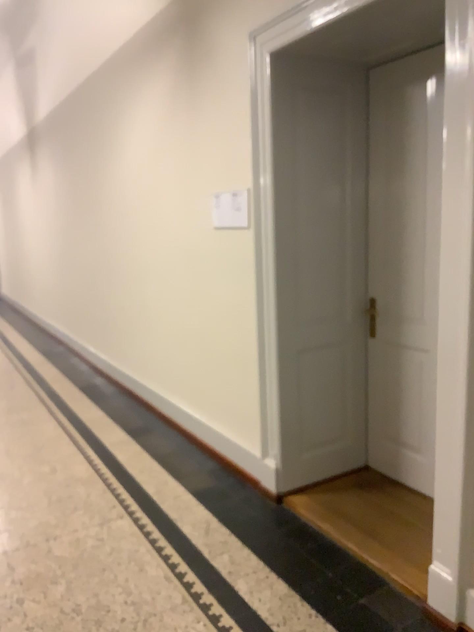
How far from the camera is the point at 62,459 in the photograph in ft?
11.9

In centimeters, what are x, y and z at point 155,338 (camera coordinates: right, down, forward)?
(-67, 24, 443)

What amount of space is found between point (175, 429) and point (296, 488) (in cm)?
135

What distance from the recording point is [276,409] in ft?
9.50

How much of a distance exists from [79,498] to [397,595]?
181cm

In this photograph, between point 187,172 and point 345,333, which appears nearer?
point 345,333

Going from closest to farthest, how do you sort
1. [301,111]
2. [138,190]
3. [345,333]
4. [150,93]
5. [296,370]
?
1. [301,111]
2. [296,370]
3. [345,333]
4. [150,93]
5. [138,190]

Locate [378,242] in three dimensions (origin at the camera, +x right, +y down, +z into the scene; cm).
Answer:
(80, -38, 300)

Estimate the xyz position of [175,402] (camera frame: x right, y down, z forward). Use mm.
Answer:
(-476, 733, 4199)

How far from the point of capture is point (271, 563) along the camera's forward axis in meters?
2.44

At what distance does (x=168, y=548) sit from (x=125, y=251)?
2.90 m

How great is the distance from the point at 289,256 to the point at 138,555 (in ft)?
5.40

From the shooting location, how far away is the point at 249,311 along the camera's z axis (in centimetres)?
307

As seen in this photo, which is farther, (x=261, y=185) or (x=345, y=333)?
(x=345, y=333)

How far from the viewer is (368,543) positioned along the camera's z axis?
2.50 metres

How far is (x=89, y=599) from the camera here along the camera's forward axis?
2.26m

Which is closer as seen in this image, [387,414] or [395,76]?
[395,76]

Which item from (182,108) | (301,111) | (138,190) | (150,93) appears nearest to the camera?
(301,111)

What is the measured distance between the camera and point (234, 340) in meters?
3.28

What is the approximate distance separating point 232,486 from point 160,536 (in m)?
0.59

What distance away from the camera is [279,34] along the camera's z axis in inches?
98.5

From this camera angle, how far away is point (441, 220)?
72.2 inches

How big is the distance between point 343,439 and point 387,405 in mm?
348
